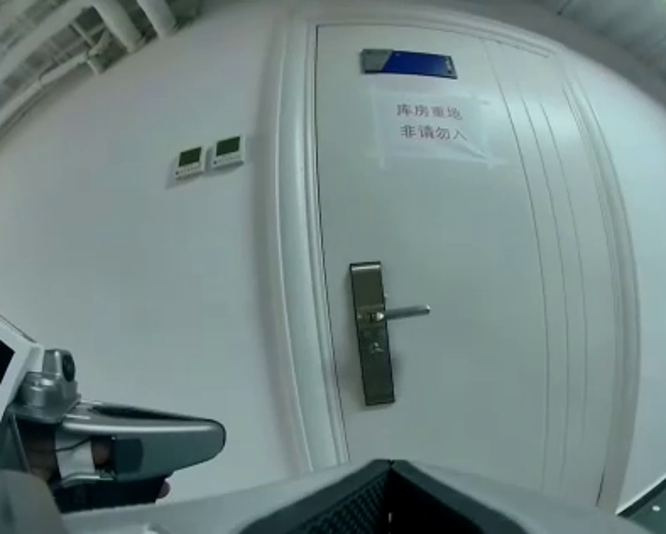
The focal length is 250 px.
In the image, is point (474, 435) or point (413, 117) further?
point (413, 117)

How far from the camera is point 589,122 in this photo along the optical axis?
2.008 ft

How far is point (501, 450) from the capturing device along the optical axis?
45.2 centimetres

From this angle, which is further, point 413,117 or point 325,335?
point 413,117

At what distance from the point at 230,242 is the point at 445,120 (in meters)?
0.63

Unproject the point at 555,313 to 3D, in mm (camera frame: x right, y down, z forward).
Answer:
(583, 96, 512)

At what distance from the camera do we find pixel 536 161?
602mm

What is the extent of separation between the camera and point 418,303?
553 mm

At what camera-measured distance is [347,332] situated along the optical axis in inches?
21.87

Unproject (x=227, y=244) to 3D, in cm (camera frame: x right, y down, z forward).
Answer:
(-24.6, -5.8, 61.2)

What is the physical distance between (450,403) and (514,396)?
18.4 cm

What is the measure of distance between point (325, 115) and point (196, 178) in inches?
14.13

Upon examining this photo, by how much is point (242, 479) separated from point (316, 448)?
22.3 centimetres

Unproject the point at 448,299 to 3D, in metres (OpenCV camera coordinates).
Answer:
(0.266, 0.069, 0.548)

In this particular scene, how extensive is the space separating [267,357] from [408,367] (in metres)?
0.32

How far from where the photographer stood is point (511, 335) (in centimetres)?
51.4

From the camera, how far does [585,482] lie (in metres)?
0.37

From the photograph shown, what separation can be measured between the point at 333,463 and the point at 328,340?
29.5 centimetres

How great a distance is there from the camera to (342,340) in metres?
0.55

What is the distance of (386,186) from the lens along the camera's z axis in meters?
0.61
